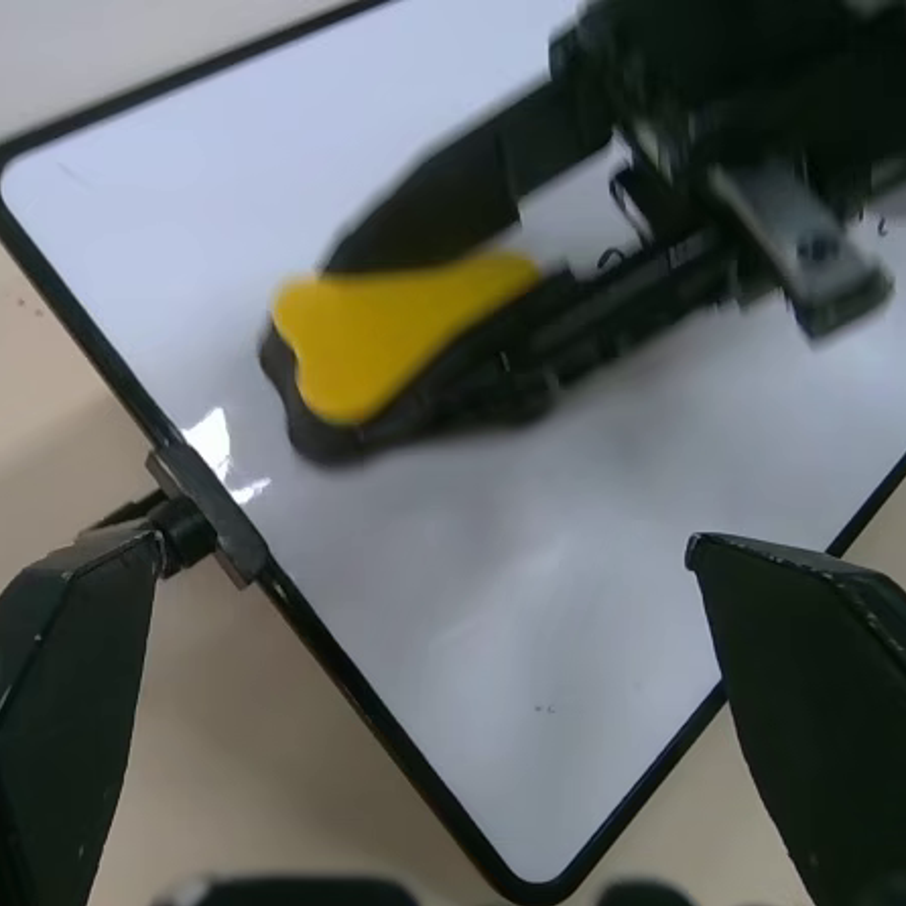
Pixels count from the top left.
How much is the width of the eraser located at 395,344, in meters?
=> 0.046 meters
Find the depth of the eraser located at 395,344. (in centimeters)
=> 15.7 centimeters
